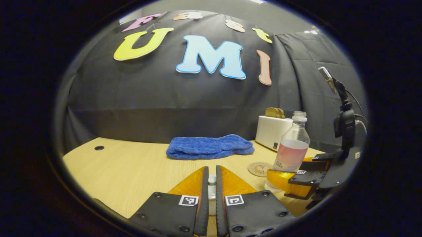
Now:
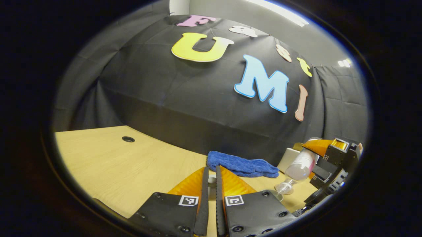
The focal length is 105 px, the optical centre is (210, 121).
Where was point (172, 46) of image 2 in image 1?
[114, 52]
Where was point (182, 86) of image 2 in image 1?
[128, 84]
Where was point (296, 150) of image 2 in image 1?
[270, 117]
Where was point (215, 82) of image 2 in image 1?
[156, 69]
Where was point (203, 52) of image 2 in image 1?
[141, 47]
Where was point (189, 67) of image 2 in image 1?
[130, 65]
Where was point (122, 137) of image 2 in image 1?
[95, 148]
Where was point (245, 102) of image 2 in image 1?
[193, 79]
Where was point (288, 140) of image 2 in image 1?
[259, 106]
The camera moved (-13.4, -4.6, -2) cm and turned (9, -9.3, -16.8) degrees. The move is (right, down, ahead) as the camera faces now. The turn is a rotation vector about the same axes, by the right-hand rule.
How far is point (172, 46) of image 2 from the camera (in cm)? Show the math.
In image 1: (114, 52)
Lens distortion: too large to triangulate
Depth ~ 45.3 cm
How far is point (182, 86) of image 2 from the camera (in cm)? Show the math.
In image 1: (128, 84)
Lens distortion: too large to triangulate
Depth ~ 48.0 cm
